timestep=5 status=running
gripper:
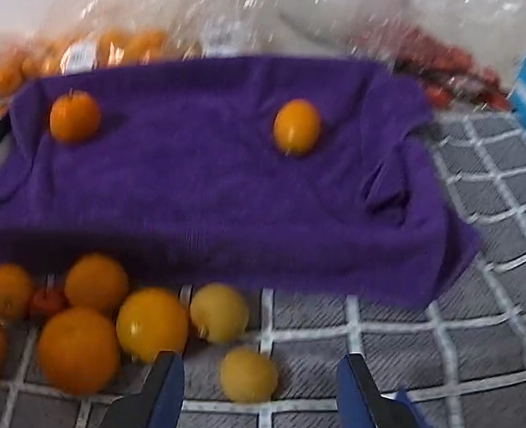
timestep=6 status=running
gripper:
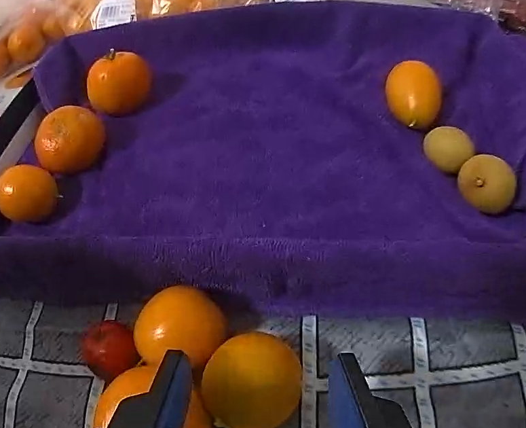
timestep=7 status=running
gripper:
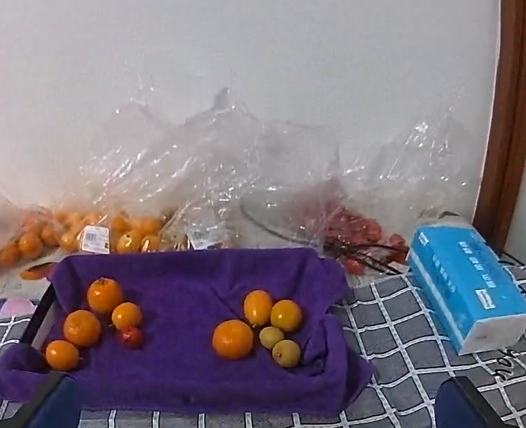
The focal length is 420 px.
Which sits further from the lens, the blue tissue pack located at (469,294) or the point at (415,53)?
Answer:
The point at (415,53)
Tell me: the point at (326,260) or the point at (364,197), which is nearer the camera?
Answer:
The point at (326,260)
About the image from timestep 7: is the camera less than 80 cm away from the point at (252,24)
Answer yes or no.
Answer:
Yes
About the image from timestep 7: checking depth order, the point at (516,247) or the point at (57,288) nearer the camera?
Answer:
The point at (57,288)
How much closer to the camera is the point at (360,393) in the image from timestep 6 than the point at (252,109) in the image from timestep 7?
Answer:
51.0 cm
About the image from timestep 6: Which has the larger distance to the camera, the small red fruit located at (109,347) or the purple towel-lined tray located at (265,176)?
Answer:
The purple towel-lined tray
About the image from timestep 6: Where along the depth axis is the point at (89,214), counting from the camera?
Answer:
20.0 cm
